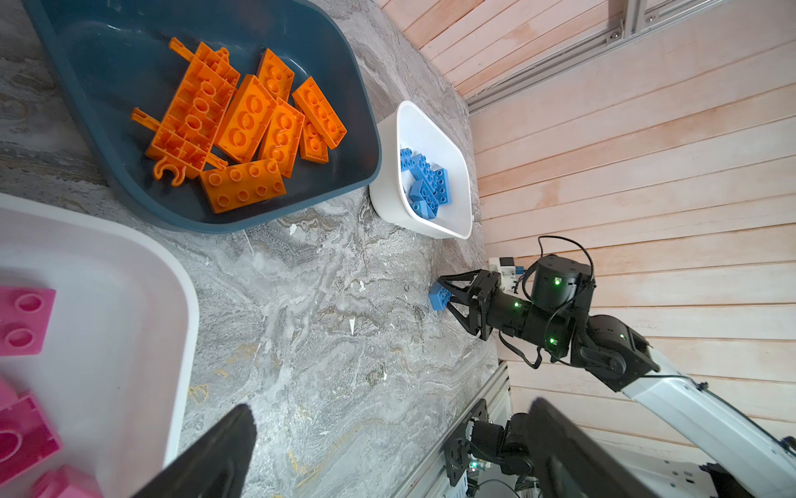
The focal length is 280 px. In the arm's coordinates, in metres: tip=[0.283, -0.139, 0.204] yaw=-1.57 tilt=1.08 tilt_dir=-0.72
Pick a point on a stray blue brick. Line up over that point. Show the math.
Stray blue brick: at (440, 294)
Going straight down, the gripper lands at: (187, 374)
Gap right in the picture: about 0.377 m
Gap up in the picture: about 0.095 m
Picture right, in the arm's axes = (cos(yaw), sin(yaw)) = (cos(-1.57), sin(-1.57)) = (0.001, -1.000)
Picture up, in the arm's axes = (-sin(yaw), cos(yaw)) = (1.000, 0.001)
Move = gap right * picture right + gap up * picture up = 0.377 * (0.001, -1.000) + 0.095 * (1.000, 0.001) = (0.095, -0.377) m
Goal = tip + move = (0.283, -0.139) + (0.095, -0.377) = (0.378, -0.516) m
Length of the move = sqrt(0.095^2 + (-0.377)^2) = 0.389 m
Already lined up (within 0.02 m)? 0.389 >= 0.02, so no
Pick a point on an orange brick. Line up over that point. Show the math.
Orange brick: at (239, 185)
Going straight down, the gripper lands at: (187, 374)
Gap right in the picture: about 0.008 m
Gap up in the picture: about 0.143 m
Picture right, in the arm's axes = (cos(yaw), sin(yaw)) = (cos(-1.57), sin(-1.57)) = (0.001, -1.000)
Picture up, in the arm's axes = (-sin(yaw), cos(yaw)) = (1.000, 0.001)
Move = gap right * picture right + gap up * picture up = 0.008 * (0.001, -1.000) + 0.143 * (1.000, 0.001) = (0.143, -0.008) m
Goal = tip + move = (0.283, -0.139) + (0.143, -0.008) = (0.426, -0.147) m
Length of the move = sqrt(0.143^2 + (-0.008)^2) = 0.143 m
Already lined up (within 0.02 m)? 0.143 >= 0.02, so no
